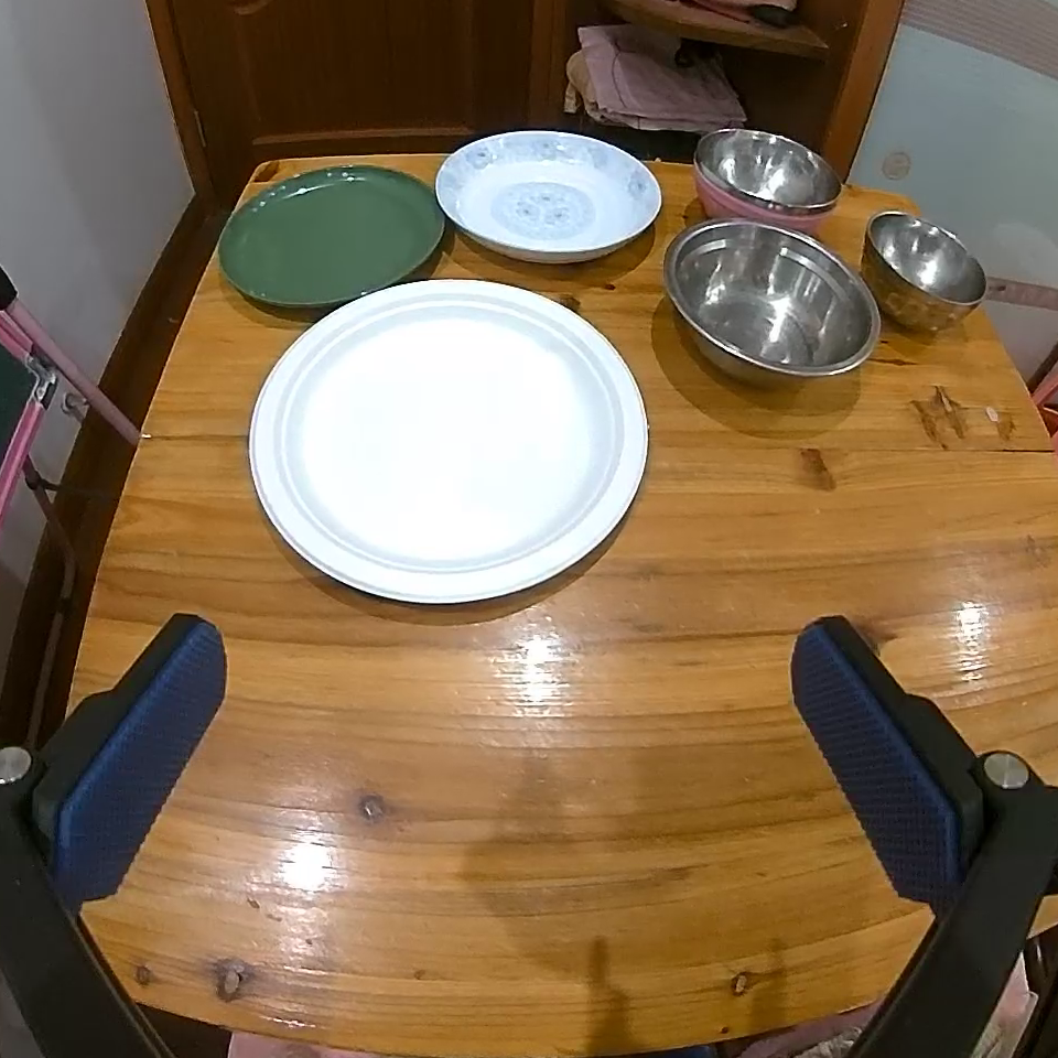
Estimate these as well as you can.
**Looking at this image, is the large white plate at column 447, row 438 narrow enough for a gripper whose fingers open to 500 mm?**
Yes.

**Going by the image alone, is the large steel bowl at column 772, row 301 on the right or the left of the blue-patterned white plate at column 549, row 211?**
Right.

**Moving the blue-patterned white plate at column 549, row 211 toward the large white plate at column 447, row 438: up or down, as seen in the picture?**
Down.

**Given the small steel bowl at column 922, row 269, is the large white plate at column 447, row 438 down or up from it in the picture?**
Down.

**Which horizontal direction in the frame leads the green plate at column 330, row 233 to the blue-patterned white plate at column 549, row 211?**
Right.

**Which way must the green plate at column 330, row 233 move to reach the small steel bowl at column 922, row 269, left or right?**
Right.

